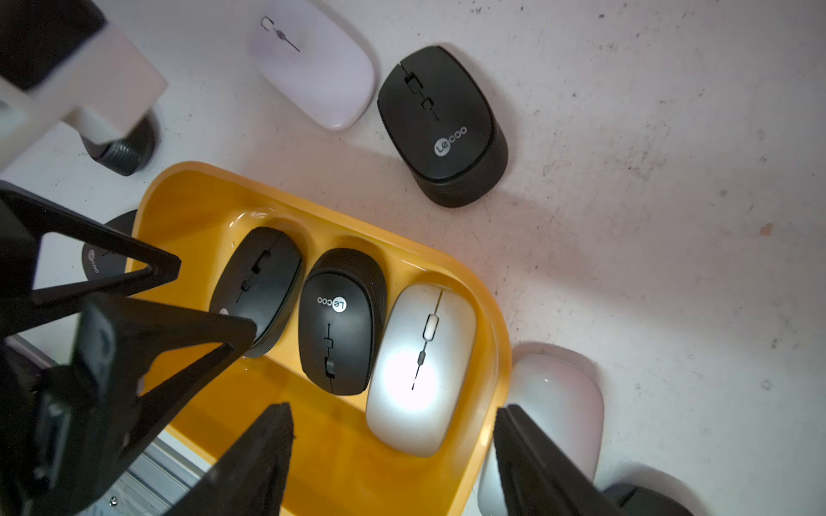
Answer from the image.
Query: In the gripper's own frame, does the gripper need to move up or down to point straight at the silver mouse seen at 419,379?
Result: Shift down.
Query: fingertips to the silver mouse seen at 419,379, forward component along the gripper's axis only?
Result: That'd be 6.9 cm.
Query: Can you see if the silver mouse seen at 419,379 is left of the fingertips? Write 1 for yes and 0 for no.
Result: 0
